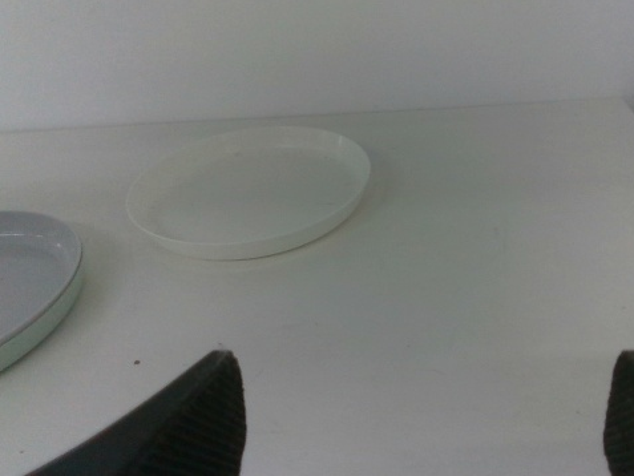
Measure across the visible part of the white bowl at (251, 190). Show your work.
Physical size ≈ 18.4 cm
Edges: (128, 214), (372, 173)
Size in pixels = √((372 - 128)² + (214 - 173)²) = 247 px
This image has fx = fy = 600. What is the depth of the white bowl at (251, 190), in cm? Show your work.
Distance from the camera = focal length · physical size / size in pixels = 600 · 18.4 / 247 = 44.7 cm
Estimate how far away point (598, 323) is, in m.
0.342
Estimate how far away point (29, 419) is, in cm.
30.9
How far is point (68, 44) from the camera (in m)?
0.584
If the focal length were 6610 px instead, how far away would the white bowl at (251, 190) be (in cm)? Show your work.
Distance from the camera = focal length · physical size / size in pixels = 6610 · 18.4 / 247 = 492.4 cm
